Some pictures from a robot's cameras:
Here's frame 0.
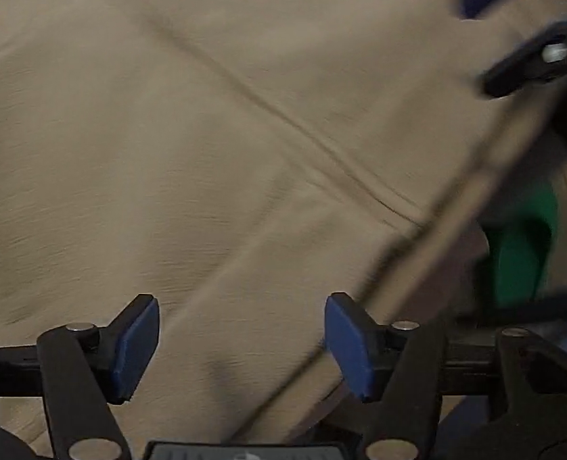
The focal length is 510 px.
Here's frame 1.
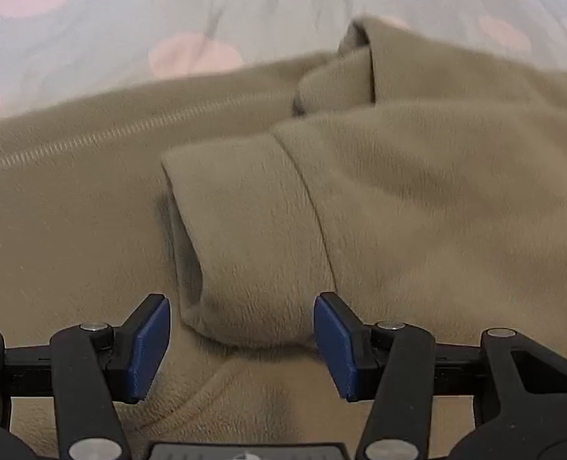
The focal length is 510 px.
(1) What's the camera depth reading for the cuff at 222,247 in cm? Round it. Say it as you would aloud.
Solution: twenty-one centimetres
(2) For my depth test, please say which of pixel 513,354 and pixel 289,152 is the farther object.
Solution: pixel 289,152
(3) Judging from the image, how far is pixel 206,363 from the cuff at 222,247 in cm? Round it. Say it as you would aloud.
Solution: six centimetres
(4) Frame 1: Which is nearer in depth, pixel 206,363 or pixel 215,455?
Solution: pixel 215,455
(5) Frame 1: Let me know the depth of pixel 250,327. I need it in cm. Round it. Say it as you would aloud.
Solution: twenty centimetres
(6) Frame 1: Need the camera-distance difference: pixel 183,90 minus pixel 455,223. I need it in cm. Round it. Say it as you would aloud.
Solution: eight centimetres
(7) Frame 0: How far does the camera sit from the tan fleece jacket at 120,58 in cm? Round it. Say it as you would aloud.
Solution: twenty-seven centimetres
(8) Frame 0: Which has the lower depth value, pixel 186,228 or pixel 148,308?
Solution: pixel 148,308
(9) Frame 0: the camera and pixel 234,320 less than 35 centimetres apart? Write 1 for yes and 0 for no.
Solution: 1
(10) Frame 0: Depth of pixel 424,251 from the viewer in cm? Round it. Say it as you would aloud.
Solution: twenty-five centimetres
